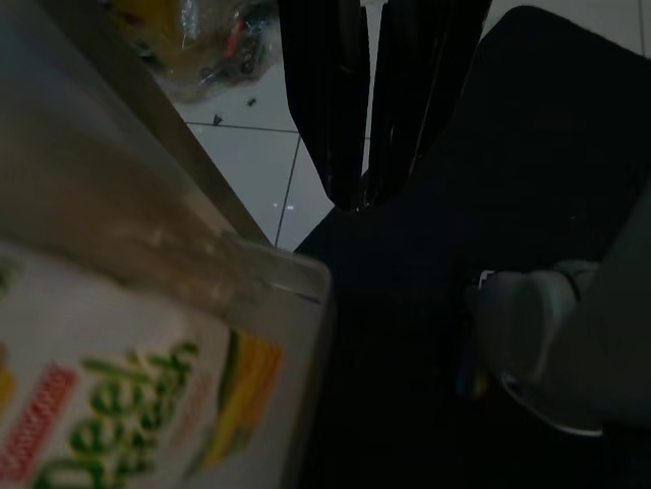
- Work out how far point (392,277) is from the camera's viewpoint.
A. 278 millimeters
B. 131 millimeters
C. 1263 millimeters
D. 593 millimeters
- D
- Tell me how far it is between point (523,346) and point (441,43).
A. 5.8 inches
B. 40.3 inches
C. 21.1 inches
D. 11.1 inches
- D
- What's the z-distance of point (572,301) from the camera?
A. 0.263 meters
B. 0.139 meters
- A
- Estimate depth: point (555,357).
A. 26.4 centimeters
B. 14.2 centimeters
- A
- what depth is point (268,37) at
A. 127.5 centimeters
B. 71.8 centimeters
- B
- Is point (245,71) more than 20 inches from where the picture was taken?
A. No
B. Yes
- B
